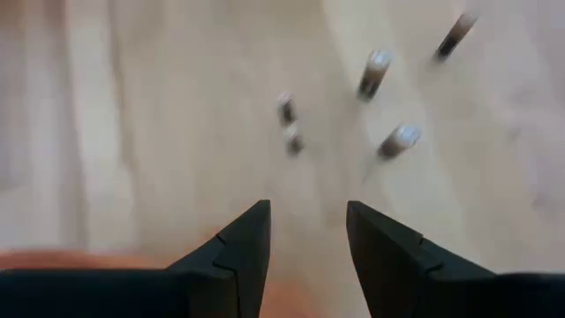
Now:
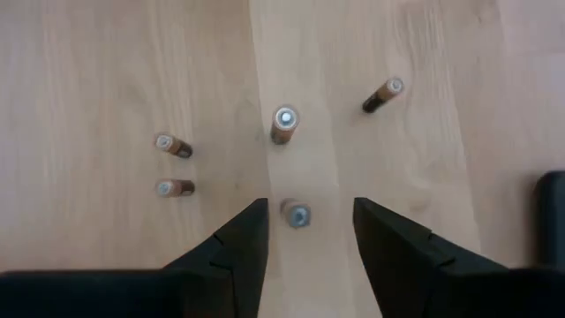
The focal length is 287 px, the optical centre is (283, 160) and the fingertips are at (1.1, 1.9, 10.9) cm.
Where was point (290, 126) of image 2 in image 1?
[383, 66]
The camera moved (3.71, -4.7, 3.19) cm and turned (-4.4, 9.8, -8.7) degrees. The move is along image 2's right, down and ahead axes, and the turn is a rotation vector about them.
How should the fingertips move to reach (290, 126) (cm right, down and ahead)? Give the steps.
Same point in image 1: (383, 66)
Lens distortion: small
With the camera's turn undone = (383, 66) rotated by (4.4, -9.8, 8.7) degrees = (347, 59)
Parallax in y = 59 - 126 = -67 px
Pixels from centre = 59 - 160 = -101 px
Depth = (focal length * move down - pixels from centre * move ahead) / parallax = (287 * (-4.7) - (-101) * 3.19) / (-67) = (-1348.9 - (-322.19)) / (-67) = -1026.71 / (-67) = 15.3 cm
Right of the camera = (x - centre x) * depth / focal length = (290 - 283) * 15.3 / 287 = 0.4 cm
Down from the camera = (y - centre y) * depth / focal length = (126 - 160) * 15.3 / 287 = -1.8 cm
Offset = (right, down, depth) - fingertips = (0.4, -1.8, 15.3) - (1.1, 1.9, 10.9) = (-0.7, -3.7, 4.4) cm
If I closed now, would that point be between the fingertips? no
